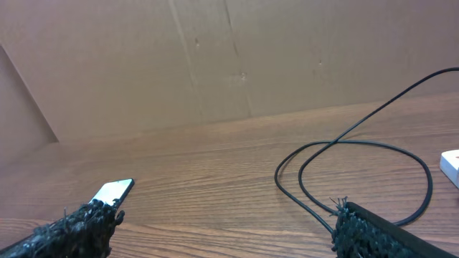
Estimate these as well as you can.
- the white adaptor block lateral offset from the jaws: right by 283 mm
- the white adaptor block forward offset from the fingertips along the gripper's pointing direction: 184 mm
